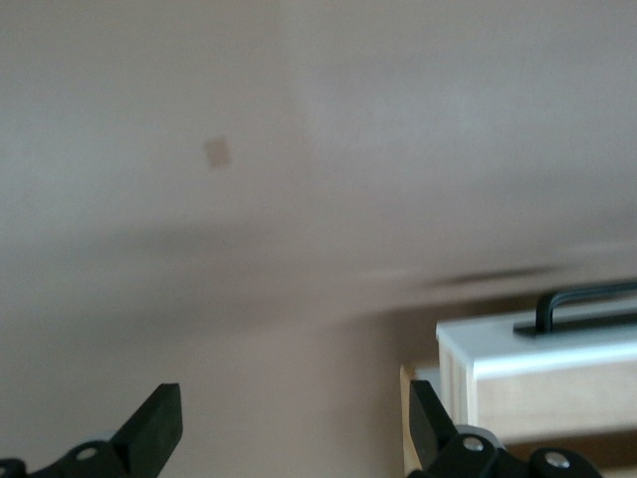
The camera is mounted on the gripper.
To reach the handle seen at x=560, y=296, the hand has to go right.
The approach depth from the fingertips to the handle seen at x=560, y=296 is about 16.6cm.
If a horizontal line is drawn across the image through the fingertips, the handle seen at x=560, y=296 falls above it.
